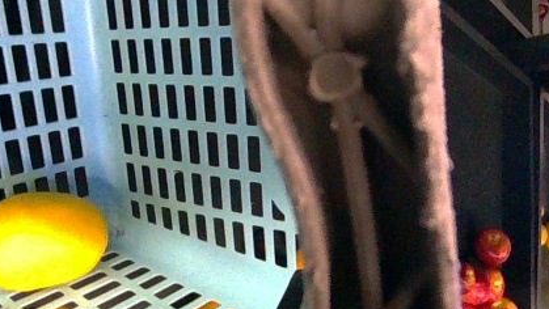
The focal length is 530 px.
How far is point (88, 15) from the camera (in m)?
0.323
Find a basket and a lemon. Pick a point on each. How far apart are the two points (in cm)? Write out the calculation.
Basket: at (194, 76), depth ~ 28.4 cm
Lemon: at (37, 238), depth ~ 28.1 cm
Offset in the image plane ~ 12.2 cm
Depth offset = 28.4 - 28.1 = 0.3 cm
Distance = sqrt(offset in the image plane**2 + depth offset**2) = sqrt(12.2**2 + 0.3**2) = 12.2 cm
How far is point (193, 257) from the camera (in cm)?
32.5
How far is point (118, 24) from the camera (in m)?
0.311
